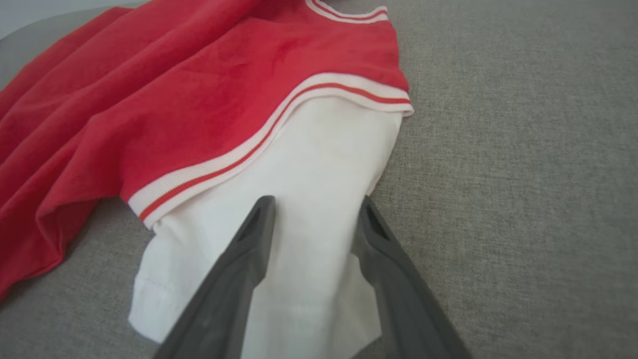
Taking the point at (124,324) as the closer one, how much farther is the point at (152,104) in cm? Format: JSON
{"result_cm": 2.7}
Taking the point at (239,186) as the closer one, how much farther is the point at (469,28) in cm? Format: JSON
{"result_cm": 3.9}
Tell me the distance between the point at (331,133) and the sleeve near (312,169). [cm] Format: JSON
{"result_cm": 2.1}
What's the camera depth reading for the sleeve near (312,169) in cm? Format: JSON
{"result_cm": 11.8}
Estimate, in the real 3D scene, the distance from the point at (239,186) to the point at (469,28). [cm] Format: JSON
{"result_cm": 16.4}
